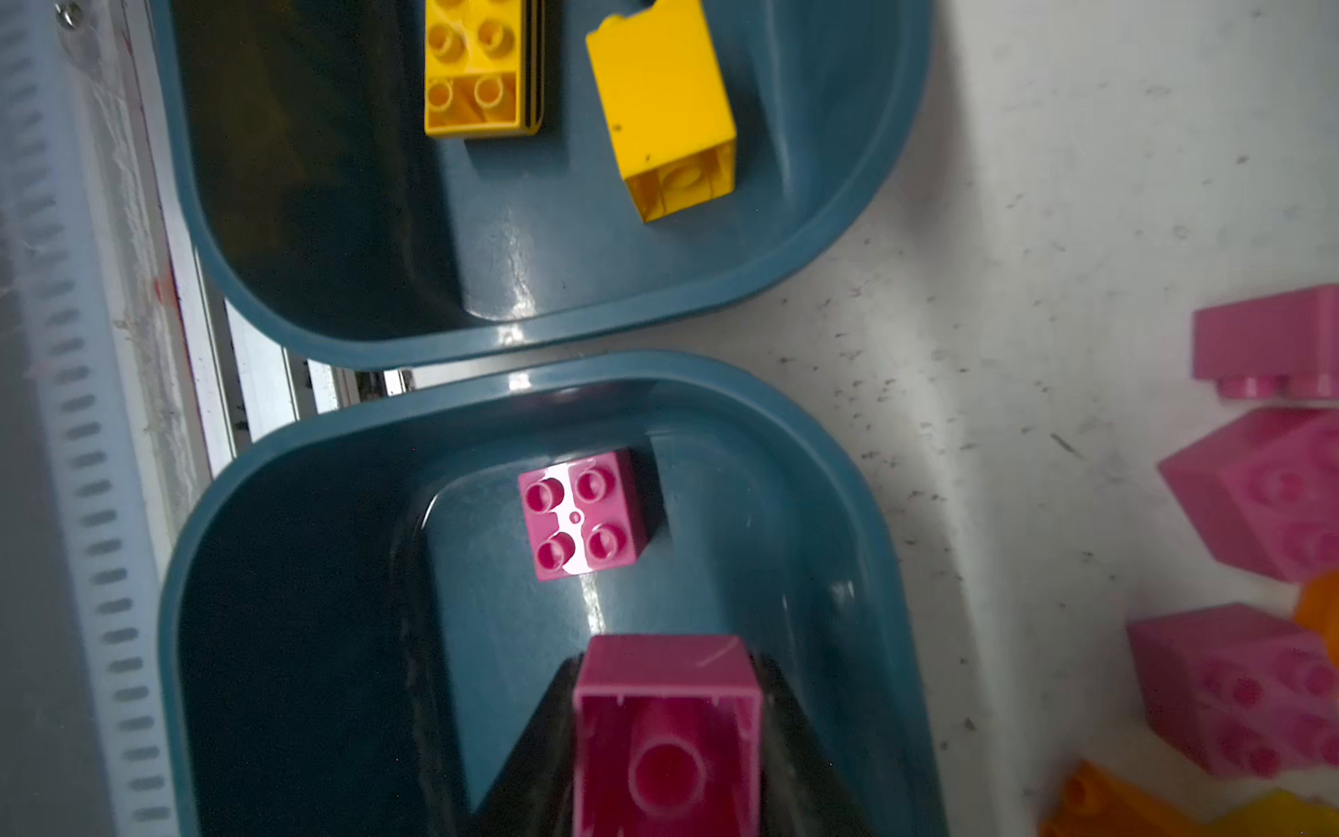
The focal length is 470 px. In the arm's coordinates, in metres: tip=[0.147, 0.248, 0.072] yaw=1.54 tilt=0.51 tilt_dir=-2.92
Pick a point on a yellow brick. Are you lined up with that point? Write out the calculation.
Yellow brick: at (653, 56)
Going straight down, the gripper lands at: (662, 678)
Error right in the image: about -0.005 m
Error up in the image: about 0.139 m
Image right, in the arm's axes = (cos(yaw), sin(yaw)) = (cos(1.54), sin(1.54)) = (0.031, 1.000)
Image up, in the arm's axes = (-sin(yaw), cos(yaw)) = (-1.000, 0.031)
Move = error right * image right + error up * image up = -0.005 * (0.031, 1.000) + 0.139 * (-1.000, 0.031) = (-0.139, -0.001) m
Target = tip + move = (0.147, 0.248) + (-0.139, -0.001) = (0.008, 0.247) m
Length of the move = sqrt((-0.139)^2 + (-0.001)^2) = 0.139 m
Lined up (within 0.02 m)? 0.139 >= 0.02, so no
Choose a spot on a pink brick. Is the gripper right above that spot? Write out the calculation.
Pink brick: at (1224, 702)
Going straight down, the gripper lands at: (662, 678)
Error right in the image: about 0.139 m
Error up in the image: about -0.020 m
Image right, in the arm's axes = (cos(yaw), sin(yaw)) = (cos(1.54), sin(1.54)) = (0.031, 1.000)
Image up, in the arm's axes = (-sin(yaw), cos(yaw)) = (-1.000, 0.031)
Move = error right * image right + error up * image up = 0.139 * (0.031, 1.000) + (-0.020) * (-1.000, 0.031) = (0.024, 0.138) m
Target = tip + move = (0.147, 0.248) + (0.024, 0.138) = (0.171, 0.386) m
Length of the move = sqrt(0.024^2 + 0.138^2) = 0.140 m
Lined up (within 0.02 m)? 0.140 >= 0.02, so no
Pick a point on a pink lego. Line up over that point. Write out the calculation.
Pink lego: at (579, 498)
Going straight down, the gripper lands at: (662, 678)
Error right in the image: about -0.032 m
Error up in the image: about 0.027 m
Image right, in the arm's axes = (cos(yaw), sin(yaw)) = (cos(1.54), sin(1.54)) = (0.031, 1.000)
Image up, in the arm's axes = (-sin(yaw), cos(yaw)) = (-1.000, 0.031)
Move = error right * image right + error up * image up = -0.032 * (0.031, 1.000) + 0.027 * (-1.000, 0.031) = (-0.028, -0.031) m
Target = tip + move = (0.147, 0.248) + (-0.028, -0.031) = (0.119, 0.217) m
Length of the move = sqrt((-0.028)^2 + (-0.031)^2) = 0.042 m
Already lined up (within 0.02 m)? 0.042 >= 0.02, so no
